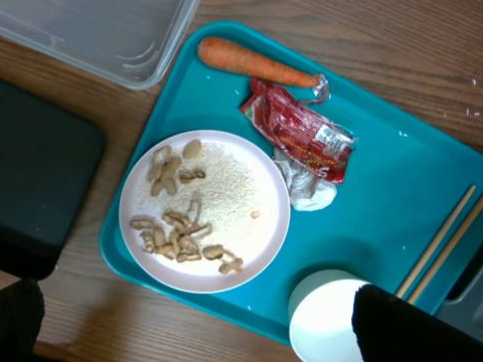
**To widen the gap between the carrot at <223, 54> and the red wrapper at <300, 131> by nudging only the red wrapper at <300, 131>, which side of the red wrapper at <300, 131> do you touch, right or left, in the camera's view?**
Left

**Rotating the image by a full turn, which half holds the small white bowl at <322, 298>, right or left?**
Right

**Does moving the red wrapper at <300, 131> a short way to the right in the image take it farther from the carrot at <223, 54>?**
Yes

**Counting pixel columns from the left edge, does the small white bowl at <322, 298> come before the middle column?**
No

